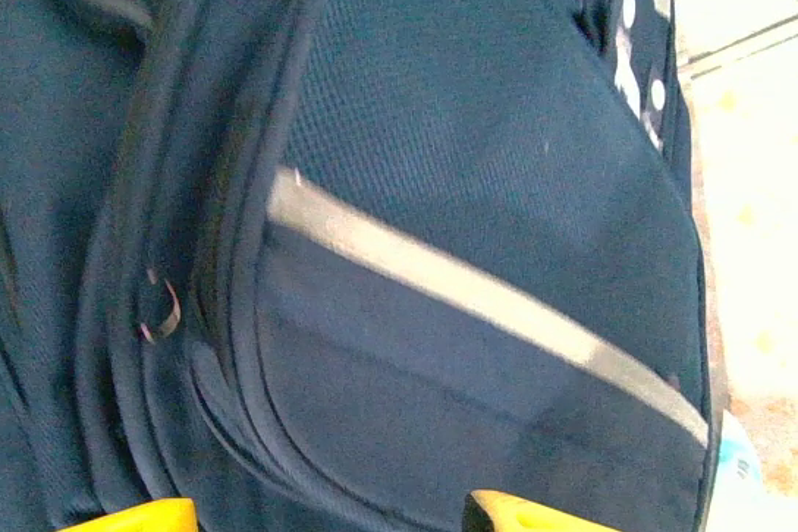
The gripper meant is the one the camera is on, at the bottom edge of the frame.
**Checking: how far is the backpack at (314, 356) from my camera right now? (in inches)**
5.0in.

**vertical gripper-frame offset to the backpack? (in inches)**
Approximately 0.3in up.

